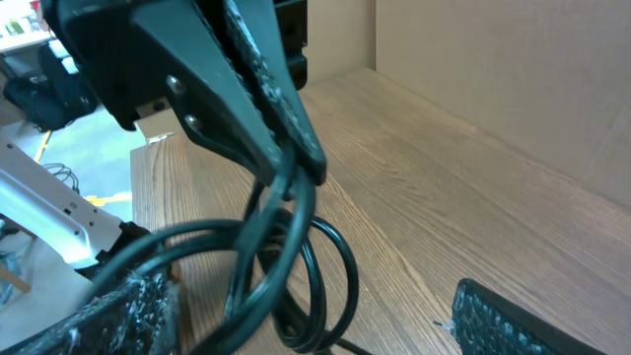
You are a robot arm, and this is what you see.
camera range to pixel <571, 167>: 0.603 meters
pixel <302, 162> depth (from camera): 0.108 meters
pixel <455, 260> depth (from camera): 0.511 meters
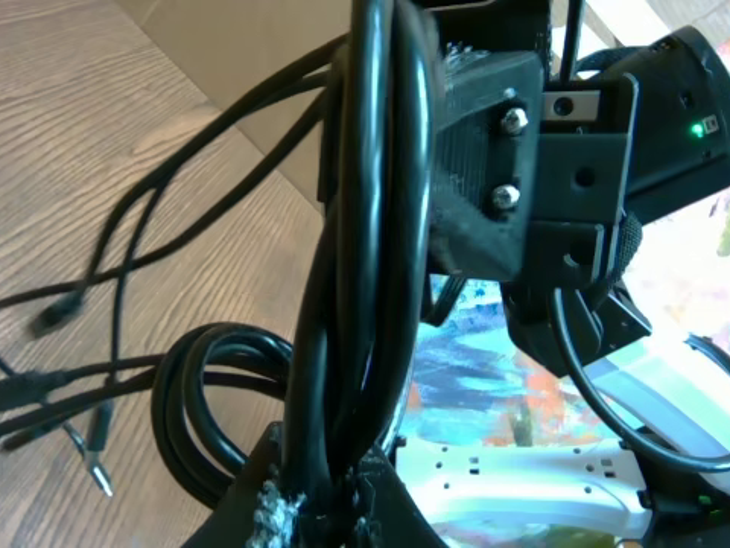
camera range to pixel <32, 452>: 0.376 meters
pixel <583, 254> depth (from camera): 0.153 meters
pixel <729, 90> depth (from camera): 0.205 meters
